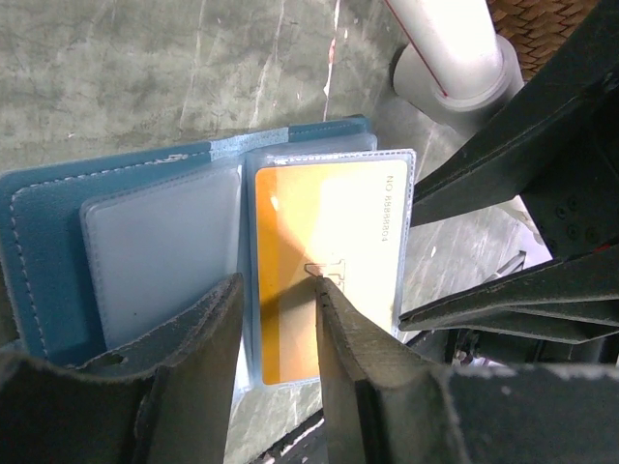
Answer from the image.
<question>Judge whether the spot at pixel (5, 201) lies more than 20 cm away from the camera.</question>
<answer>nope</answer>
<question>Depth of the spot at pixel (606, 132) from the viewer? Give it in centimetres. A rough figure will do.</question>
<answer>15</answer>
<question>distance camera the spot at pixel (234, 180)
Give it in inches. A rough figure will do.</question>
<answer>5</answer>
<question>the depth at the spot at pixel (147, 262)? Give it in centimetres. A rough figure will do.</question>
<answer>11</answer>
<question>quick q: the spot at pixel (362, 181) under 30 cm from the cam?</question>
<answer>yep</answer>
